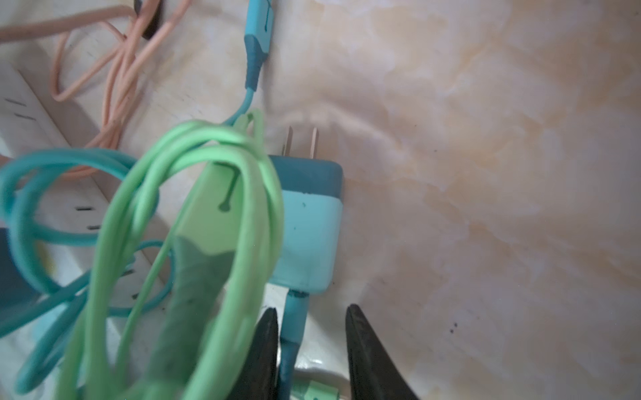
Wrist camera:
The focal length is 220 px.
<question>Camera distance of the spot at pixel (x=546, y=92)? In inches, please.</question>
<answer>The range from the camera to the spot at pixel (x=546, y=92) is 3.5 in.</answer>
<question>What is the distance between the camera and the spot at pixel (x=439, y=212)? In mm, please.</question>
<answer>The camera sees the spot at pixel (x=439, y=212) at a depth of 97 mm.</answer>
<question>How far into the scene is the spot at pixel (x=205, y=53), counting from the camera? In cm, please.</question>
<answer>The spot at pixel (x=205, y=53) appears at a camera distance of 12.6 cm.</answer>
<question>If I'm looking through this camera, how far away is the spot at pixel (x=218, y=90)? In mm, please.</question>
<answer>The range from the camera to the spot at pixel (x=218, y=90) is 123 mm.</answer>
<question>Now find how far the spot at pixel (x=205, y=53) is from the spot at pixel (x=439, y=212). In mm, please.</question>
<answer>The segment joining the spot at pixel (x=439, y=212) and the spot at pixel (x=205, y=53) has a length of 143 mm.</answer>
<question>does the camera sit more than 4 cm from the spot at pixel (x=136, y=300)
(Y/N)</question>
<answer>Y</answer>
